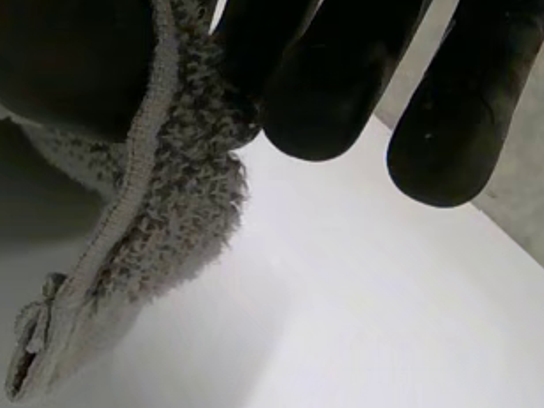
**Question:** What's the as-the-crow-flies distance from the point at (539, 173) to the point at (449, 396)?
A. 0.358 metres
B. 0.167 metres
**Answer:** A.

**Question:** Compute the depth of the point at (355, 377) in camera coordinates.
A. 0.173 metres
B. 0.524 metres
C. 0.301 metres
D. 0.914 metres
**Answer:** C.

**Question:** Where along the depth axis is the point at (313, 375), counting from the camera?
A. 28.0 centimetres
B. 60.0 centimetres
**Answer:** A.

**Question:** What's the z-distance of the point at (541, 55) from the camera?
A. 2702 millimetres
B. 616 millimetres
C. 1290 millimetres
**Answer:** B.

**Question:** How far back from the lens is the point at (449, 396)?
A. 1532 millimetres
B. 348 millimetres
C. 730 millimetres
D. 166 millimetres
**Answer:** B.

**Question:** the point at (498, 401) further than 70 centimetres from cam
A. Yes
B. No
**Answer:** B.

